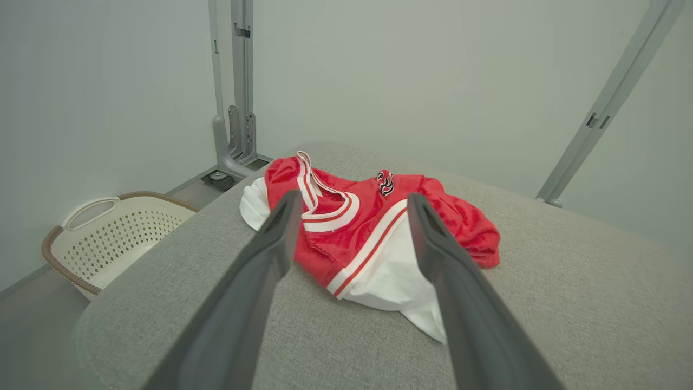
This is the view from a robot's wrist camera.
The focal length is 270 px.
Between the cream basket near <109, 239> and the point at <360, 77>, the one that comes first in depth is the cream basket near <109, 239>.
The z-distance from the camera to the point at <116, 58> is 48.2 cm.
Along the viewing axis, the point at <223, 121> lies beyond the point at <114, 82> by 30.2 cm.
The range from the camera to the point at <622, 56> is 52.3 cm.
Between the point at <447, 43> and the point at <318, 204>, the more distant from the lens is the point at <447, 43>.
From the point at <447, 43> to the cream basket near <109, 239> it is 88.6 cm.
